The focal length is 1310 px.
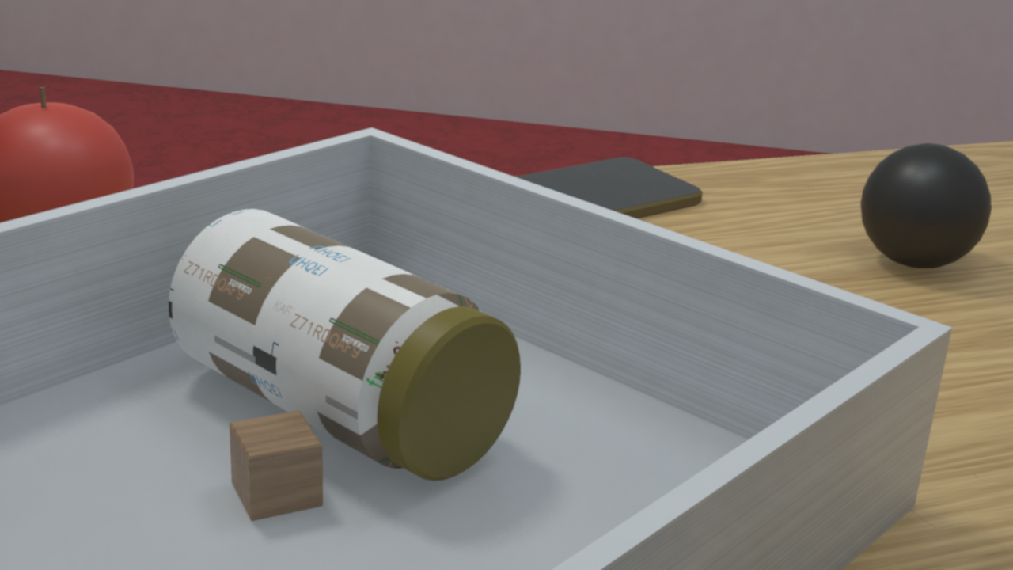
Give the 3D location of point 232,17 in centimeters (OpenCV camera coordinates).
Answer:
(-87.9, -85.6, 418.6)

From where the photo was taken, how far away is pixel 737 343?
0.515m

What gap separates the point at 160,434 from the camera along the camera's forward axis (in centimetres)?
50.6

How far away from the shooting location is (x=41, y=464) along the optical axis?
1.582 feet

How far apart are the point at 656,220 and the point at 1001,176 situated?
263mm

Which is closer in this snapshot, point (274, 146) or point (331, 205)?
point (331, 205)

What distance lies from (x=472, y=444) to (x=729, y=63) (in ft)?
11.893

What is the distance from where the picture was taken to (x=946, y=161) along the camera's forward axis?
0.674 meters

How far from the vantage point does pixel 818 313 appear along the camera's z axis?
0.486 metres

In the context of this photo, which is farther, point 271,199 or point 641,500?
point 271,199

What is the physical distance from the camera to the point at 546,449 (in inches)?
20.08

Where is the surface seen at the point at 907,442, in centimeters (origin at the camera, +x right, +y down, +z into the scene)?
(14.2, 5.6, 46.3)

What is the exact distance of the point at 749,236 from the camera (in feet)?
2.420

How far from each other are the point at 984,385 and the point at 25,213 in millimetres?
452

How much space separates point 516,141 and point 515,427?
3481 mm

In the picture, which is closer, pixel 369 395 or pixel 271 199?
pixel 369 395

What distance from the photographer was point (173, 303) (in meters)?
0.522
